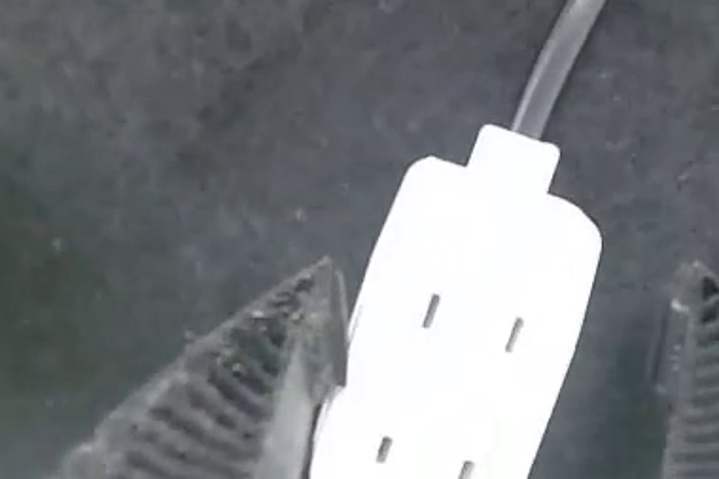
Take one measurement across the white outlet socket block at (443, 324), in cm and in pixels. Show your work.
Physical span: about 2.9 cm
Edges: (358, 296), (568, 365)
Apparent span = sqrt((568 - 358)^2 + (365 - 296)^2) = 221 px
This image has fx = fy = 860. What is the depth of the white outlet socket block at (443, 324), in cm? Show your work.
Distance from the camera = focal length * physical span / apparent span = 860 * 2.9 / 221 = 11.3 cm
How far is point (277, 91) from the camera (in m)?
0.128
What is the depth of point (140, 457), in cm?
9.1
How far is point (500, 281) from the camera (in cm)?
11.3
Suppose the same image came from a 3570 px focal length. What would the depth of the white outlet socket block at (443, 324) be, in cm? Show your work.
Distance from the camera = focal length * physical span / apparent span = 3570 * 2.9 / 221 = 46.8 cm
